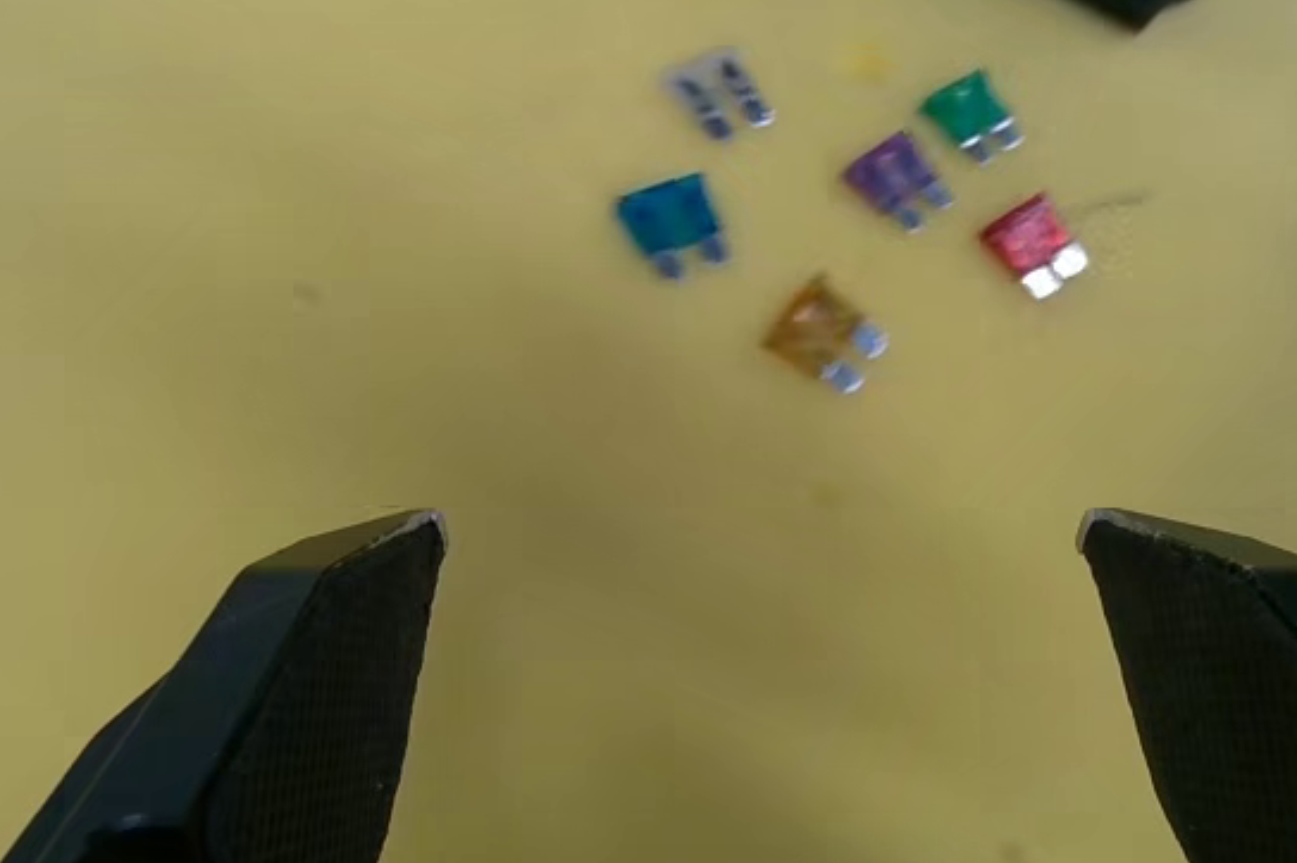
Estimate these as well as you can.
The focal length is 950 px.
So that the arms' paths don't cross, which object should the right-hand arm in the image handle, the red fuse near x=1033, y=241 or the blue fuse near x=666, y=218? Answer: The red fuse.
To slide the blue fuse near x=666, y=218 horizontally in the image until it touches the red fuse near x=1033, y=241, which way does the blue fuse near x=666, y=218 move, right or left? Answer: Right.
